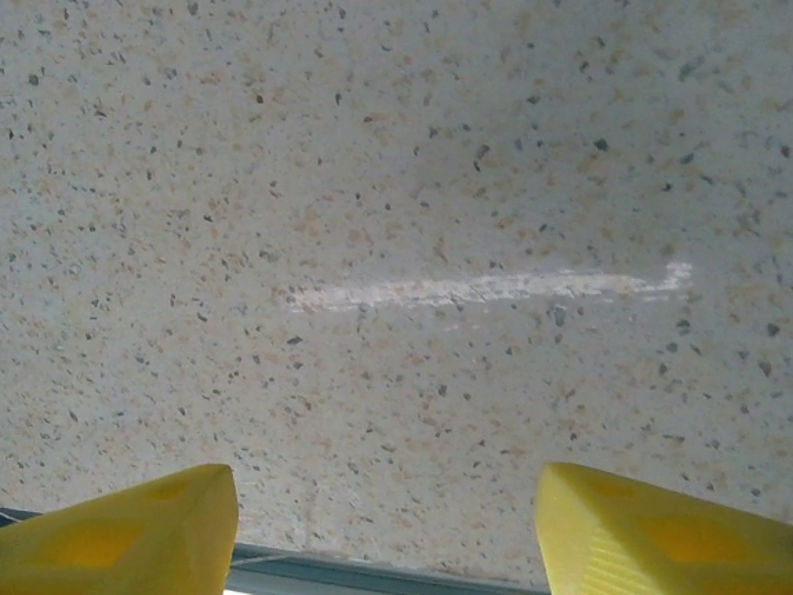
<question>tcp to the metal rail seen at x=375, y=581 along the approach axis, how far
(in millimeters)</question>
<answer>Roughly 76 millimeters</answer>
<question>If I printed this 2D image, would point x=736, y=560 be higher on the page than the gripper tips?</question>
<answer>No</answer>
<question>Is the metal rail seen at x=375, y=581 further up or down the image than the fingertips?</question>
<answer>Down</answer>
